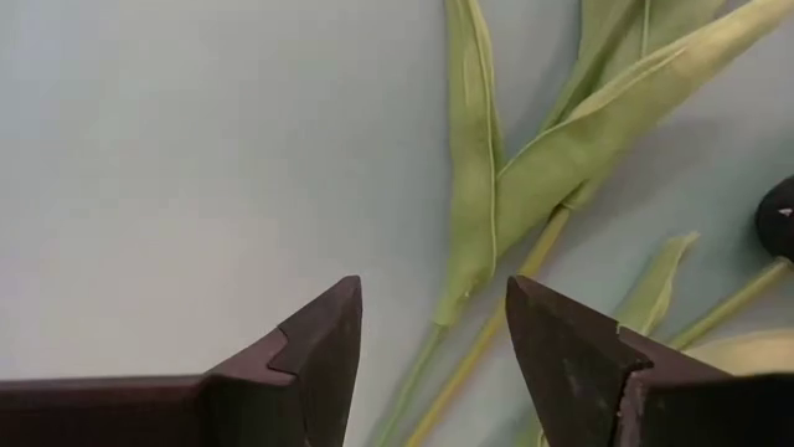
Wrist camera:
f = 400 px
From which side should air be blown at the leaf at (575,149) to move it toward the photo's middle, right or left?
right
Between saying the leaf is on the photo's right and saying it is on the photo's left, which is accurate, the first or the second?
the first
